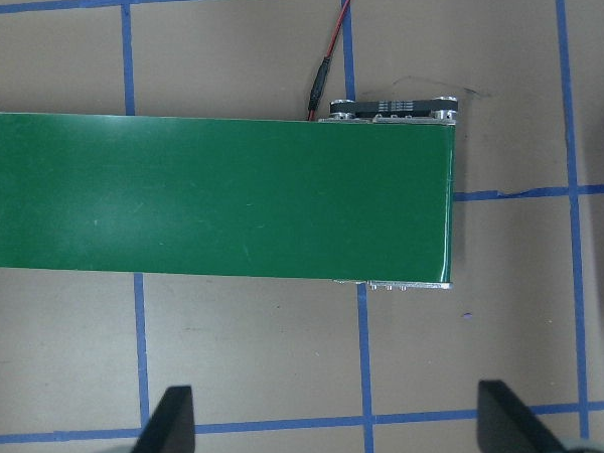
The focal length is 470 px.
- the surface at column 15, row 107 distance from the surface at column 527, row 371: 64 centimetres.
- 3D dist the surface at column 455, row 162 to the surface at column 366, row 430: 31 centimetres.
- spatial distance the surface at column 254, row 59 to the surface at column 580, row 13: 37 centimetres.
